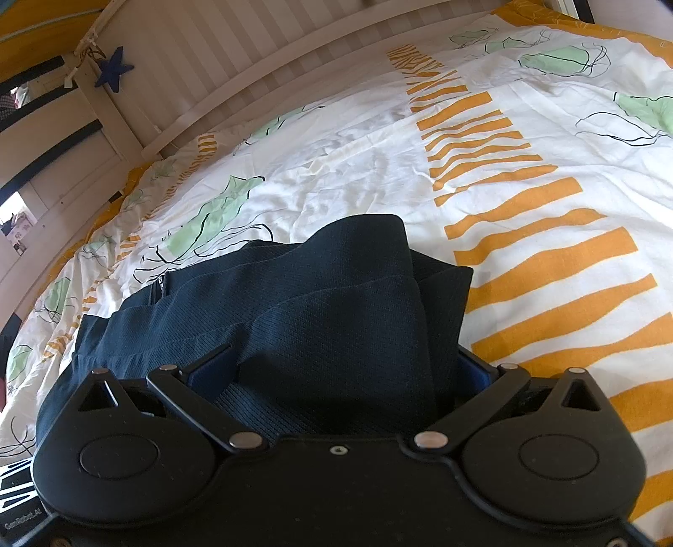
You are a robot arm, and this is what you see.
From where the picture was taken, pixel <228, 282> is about 16.6 centimeters away.
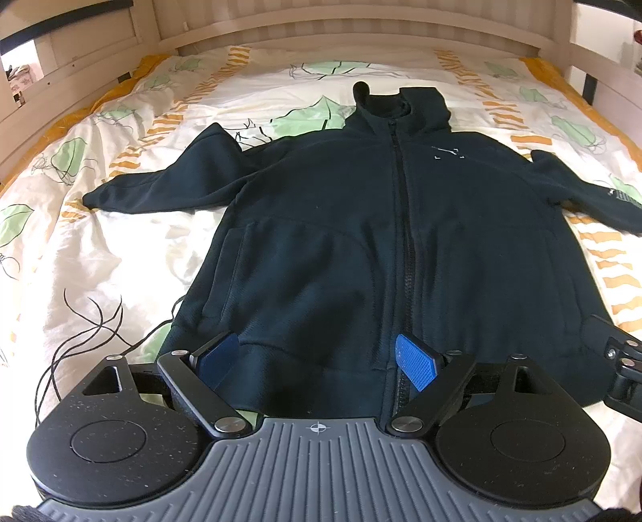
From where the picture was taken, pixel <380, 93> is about 59.1 centimeters away.
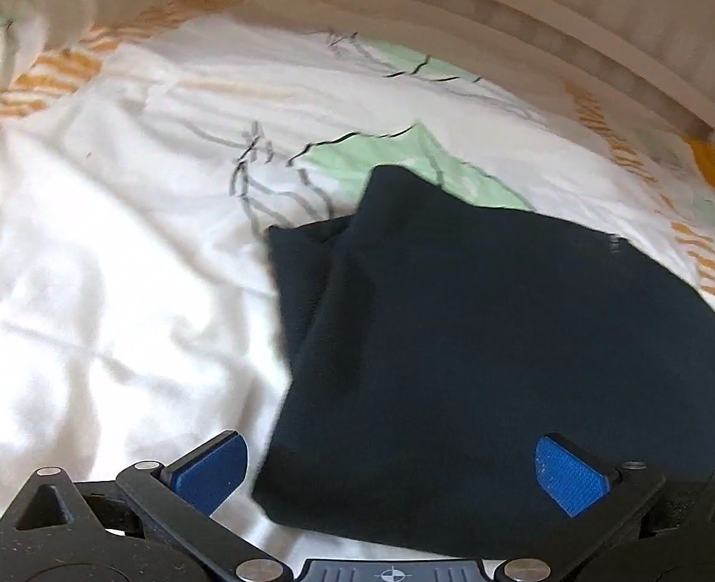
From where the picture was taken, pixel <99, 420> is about 14.5 centimeters away.
